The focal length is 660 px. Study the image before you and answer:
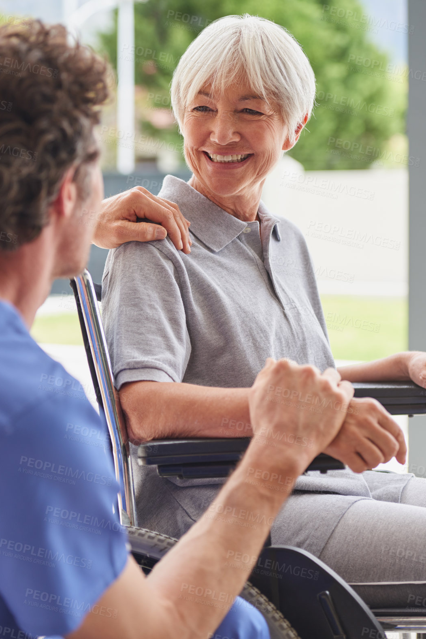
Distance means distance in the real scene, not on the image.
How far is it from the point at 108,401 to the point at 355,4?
73.9 ft

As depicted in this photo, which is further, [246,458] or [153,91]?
[153,91]

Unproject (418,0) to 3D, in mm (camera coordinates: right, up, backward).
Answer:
(743, 1153, -2365)

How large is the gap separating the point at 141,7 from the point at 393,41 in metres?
10.0

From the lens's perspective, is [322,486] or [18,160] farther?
[322,486]

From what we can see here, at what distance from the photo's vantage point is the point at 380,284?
14.2 meters

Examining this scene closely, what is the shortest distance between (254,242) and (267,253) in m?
0.05

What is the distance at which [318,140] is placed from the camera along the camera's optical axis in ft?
66.2

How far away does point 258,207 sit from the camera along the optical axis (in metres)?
1.69

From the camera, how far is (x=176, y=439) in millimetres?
1044

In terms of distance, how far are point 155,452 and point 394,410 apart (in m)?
0.50

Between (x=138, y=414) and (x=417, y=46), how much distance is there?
6.20ft

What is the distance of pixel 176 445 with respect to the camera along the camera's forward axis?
100 centimetres

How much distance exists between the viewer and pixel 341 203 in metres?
14.1

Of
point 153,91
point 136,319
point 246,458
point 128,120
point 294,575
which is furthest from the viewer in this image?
point 153,91

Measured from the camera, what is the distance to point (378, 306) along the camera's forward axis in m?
12.8

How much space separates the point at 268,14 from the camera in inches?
760

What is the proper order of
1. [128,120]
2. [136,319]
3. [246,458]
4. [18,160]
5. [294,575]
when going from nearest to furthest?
[18,160], [246,458], [294,575], [136,319], [128,120]

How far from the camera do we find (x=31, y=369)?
2.22ft

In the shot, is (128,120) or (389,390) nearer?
(389,390)

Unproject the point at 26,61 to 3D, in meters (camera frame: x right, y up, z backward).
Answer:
(-0.21, 0.30, -0.75)

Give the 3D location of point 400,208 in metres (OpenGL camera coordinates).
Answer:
(3.92, 2.31, -13.74)

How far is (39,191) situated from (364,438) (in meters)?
0.58
